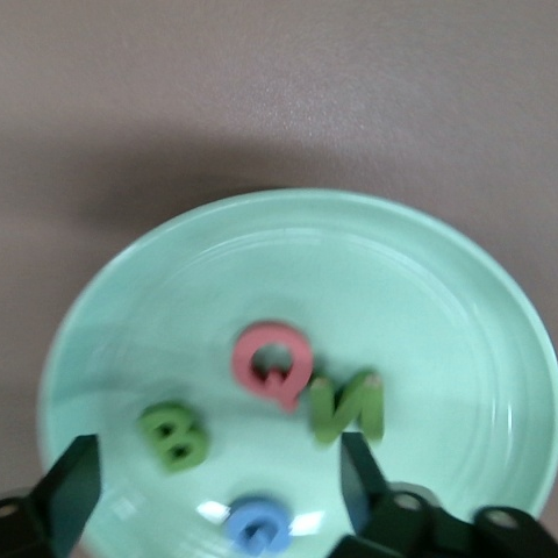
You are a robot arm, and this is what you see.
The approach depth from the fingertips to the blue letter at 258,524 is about 0.03 m.
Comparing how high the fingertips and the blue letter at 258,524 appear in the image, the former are higher.
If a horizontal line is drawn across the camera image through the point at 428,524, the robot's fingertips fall above it.
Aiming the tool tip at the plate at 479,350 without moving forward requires 0.10 m right and 0.03 m up.
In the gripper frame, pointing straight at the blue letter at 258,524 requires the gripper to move down.
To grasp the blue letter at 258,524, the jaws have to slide right.
